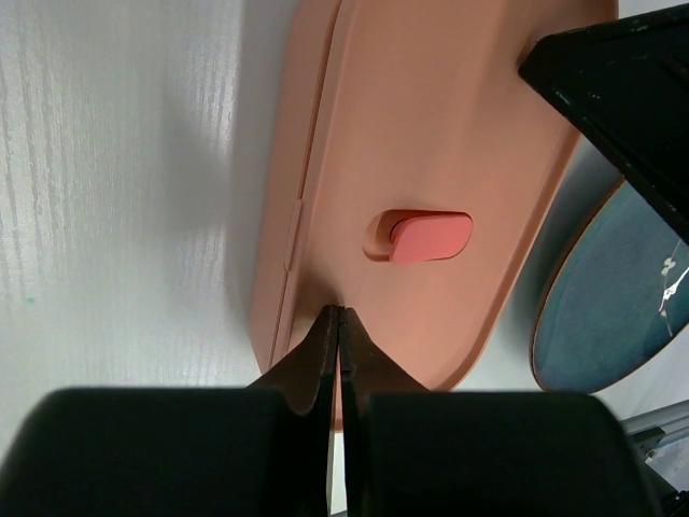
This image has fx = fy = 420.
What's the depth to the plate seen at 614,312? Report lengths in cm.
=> 32.4 centimetres.
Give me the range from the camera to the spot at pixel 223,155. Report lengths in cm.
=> 15.5 centimetres.
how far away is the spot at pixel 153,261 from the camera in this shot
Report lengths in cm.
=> 16.2 centimetres.
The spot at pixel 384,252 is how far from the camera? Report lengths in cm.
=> 14.6 centimetres.
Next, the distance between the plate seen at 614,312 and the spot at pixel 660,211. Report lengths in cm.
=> 25.8 centimetres.
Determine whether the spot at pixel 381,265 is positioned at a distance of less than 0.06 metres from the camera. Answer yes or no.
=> No.
